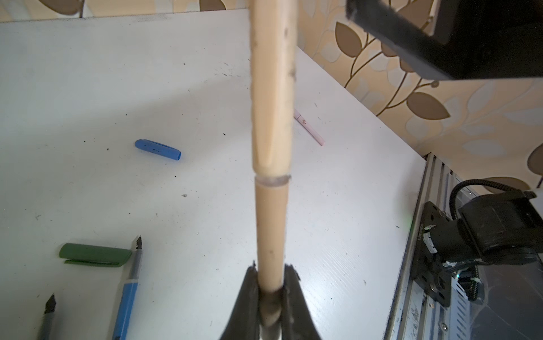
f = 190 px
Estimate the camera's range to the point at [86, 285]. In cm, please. 18.5 centimetres.
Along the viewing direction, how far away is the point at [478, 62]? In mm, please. 99 millimetres.
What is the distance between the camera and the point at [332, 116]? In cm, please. 48.0 centimetres.
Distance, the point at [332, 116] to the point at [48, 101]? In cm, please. 51.0 centimetres.
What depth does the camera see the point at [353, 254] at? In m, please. 0.306 metres.
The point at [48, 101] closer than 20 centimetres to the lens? No.
